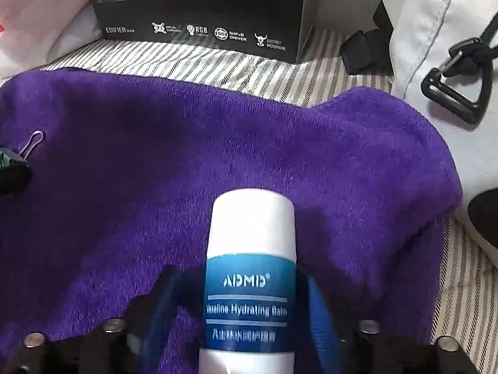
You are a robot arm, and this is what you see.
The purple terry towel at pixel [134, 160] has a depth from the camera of 15.9 cm.
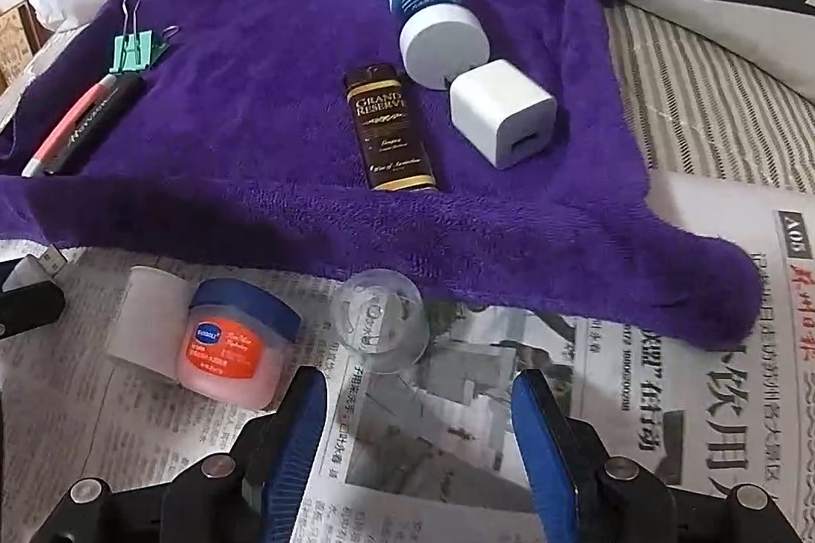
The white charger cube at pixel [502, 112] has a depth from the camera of 14.3 cm.
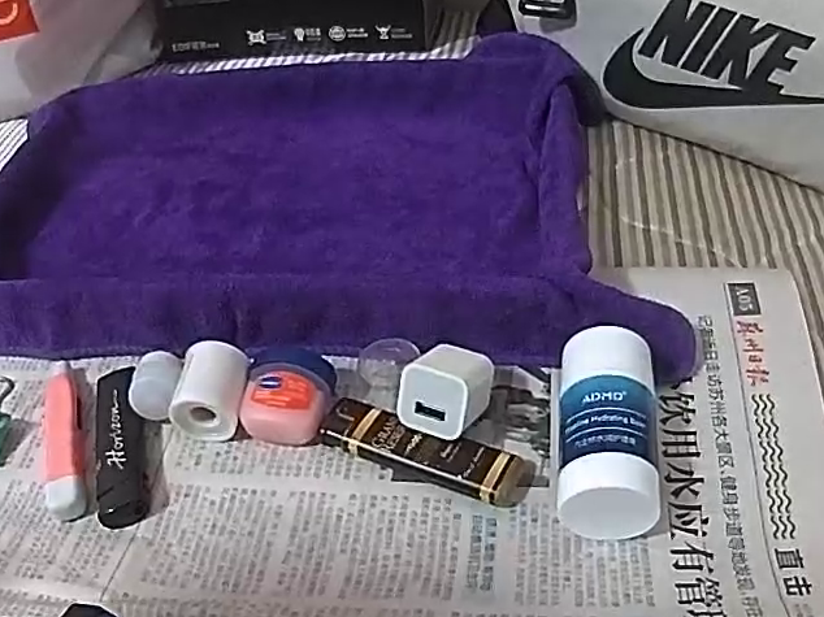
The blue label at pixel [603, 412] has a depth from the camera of 27.7 cm.
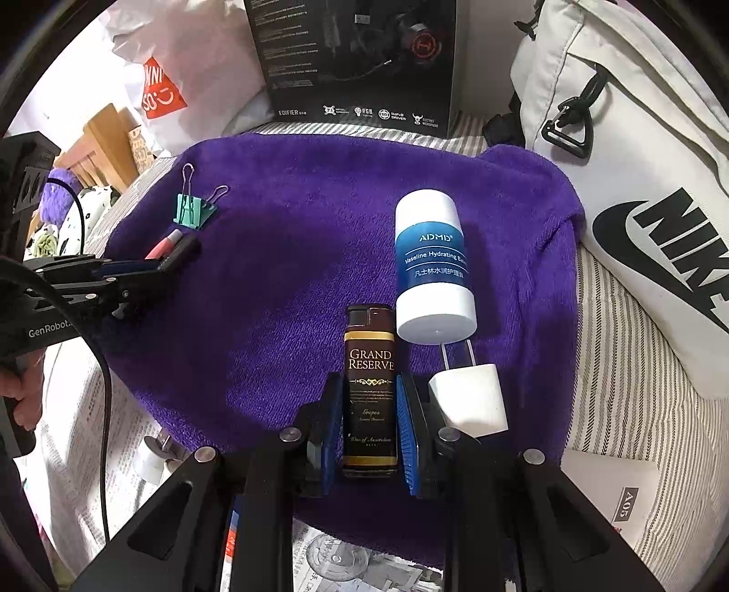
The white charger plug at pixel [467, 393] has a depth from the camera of 9.9 cm.
